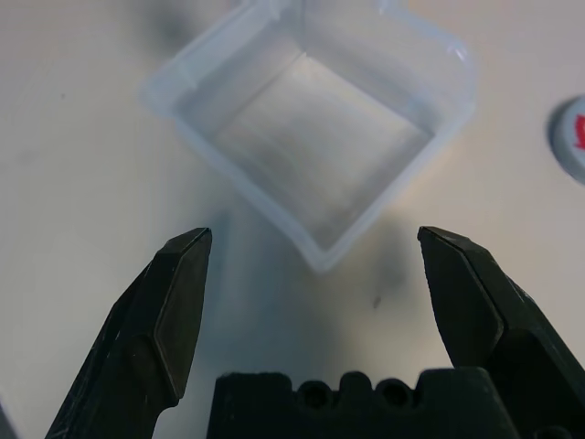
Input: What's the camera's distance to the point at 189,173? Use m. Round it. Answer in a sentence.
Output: The camera is separated from the point at 189,173 by 0.18 m.
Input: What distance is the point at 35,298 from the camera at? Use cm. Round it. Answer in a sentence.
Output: Relative to the camera, the point at 35,298 sits at a depth of 16 cm.
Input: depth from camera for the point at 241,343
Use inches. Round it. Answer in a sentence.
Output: The depth of the point at 241,343 is 6 in.
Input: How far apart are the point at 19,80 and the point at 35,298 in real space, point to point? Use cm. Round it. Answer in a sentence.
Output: Going straight from the point at 19,80 to the point at 35,298 covers 14 cm.
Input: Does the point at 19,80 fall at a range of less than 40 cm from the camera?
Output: yes
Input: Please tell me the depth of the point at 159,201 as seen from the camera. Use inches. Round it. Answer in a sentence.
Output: Looking through the camera, the point at 159,201 is about 7 in away.
